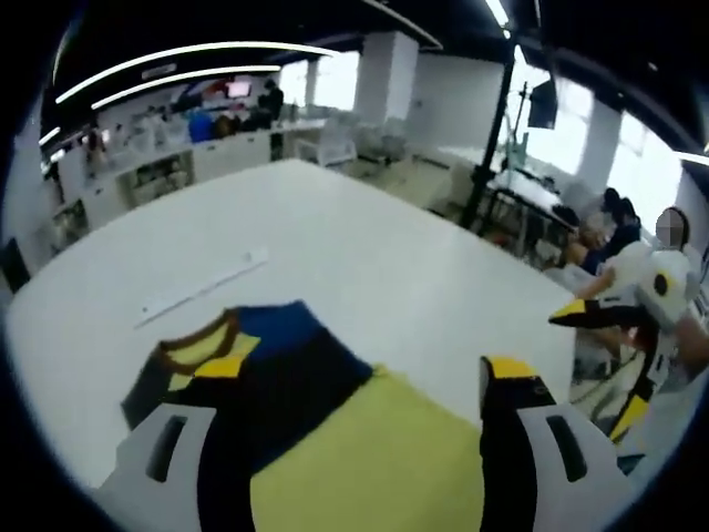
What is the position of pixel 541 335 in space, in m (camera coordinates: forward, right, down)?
(0.324, 0.324, 0.140)

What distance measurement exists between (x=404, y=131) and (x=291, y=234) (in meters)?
3.410

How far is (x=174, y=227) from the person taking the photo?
1.526ft

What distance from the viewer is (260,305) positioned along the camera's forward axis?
322mm

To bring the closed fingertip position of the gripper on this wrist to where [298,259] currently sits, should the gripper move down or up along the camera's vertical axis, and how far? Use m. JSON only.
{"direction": "up", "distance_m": 0.049}

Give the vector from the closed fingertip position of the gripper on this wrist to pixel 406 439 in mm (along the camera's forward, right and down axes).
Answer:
(74, 48, 146)

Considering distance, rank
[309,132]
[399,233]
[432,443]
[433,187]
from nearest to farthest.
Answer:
[432,443], [399,233], [309,132], [433,187]

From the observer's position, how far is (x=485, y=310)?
1.207ft

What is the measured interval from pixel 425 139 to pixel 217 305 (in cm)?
503.3

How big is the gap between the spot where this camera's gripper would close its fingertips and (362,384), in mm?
160

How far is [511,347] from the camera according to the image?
0.305 m

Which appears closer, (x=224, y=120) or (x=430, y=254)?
(x=430, y=254)

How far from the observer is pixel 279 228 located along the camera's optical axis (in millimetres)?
504

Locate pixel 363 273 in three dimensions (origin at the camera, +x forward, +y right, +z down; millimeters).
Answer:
(416, 0, 25)

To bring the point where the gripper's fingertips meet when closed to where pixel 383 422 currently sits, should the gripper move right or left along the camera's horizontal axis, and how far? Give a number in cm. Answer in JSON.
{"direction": "right", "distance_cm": 2.4}

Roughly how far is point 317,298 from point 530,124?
182.5cm

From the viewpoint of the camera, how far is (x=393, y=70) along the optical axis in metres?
2.999

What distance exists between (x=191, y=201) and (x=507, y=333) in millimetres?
897

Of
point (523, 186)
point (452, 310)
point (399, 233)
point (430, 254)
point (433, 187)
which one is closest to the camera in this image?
point (452, 310)

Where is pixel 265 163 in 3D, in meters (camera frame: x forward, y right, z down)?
(2.093, -0.998, -0.965)

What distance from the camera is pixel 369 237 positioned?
514 mm

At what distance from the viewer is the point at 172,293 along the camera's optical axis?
30.9 cm

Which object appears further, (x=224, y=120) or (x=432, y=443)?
(x=224, y=120)

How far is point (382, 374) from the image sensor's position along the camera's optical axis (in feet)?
0.868

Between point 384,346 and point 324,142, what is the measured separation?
2008 millimetres

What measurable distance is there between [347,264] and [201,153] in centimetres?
201.7

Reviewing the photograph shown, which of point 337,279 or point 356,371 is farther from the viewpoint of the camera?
point 337,279
